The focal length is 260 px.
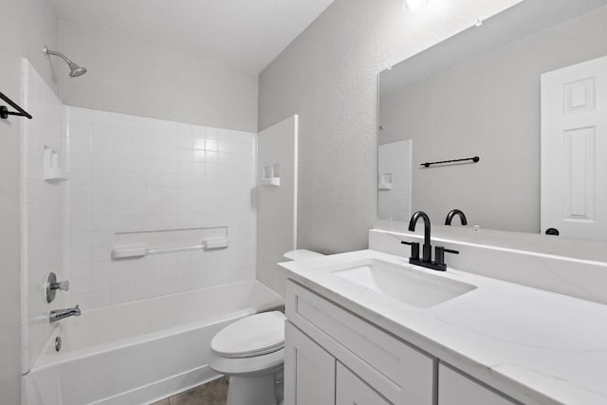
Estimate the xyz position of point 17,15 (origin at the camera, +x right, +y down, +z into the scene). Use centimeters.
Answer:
(-133, -87, 120)

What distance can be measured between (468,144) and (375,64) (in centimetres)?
67

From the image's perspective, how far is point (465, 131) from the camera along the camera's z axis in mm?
991

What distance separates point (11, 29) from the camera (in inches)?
44.9

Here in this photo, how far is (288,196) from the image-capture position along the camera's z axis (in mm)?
2072

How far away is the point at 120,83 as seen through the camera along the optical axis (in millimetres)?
2020

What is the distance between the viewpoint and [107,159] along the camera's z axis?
1978 mm

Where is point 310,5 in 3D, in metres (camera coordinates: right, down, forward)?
(0.05, -1.27, 1.66)

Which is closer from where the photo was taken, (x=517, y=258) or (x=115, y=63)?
(x=517, y=258)

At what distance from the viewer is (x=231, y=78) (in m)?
2.47

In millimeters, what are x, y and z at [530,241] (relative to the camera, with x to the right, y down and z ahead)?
(734, 126, 833)

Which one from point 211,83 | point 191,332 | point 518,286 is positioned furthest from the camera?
point 211,83

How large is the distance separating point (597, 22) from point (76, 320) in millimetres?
2961

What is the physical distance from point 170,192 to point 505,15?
233 cm

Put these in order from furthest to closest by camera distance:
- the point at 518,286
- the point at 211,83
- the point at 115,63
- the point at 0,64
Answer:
the point at 211,83, the point at 115,63, the point at 0,64, the point at 518,286

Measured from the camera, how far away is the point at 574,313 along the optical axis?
610 mm

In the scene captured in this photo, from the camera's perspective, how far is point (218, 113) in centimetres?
243

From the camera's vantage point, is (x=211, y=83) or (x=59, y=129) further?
(x=211, y=83)

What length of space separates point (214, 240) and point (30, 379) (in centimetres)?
135

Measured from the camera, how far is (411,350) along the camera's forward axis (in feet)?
1.79

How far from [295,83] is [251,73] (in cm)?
79

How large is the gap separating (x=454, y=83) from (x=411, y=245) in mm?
673

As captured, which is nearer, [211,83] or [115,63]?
[115,63]
